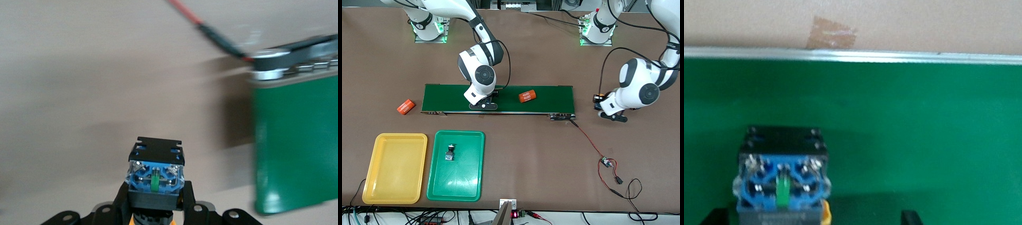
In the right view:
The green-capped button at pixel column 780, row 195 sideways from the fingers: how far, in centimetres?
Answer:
1.1 to the left
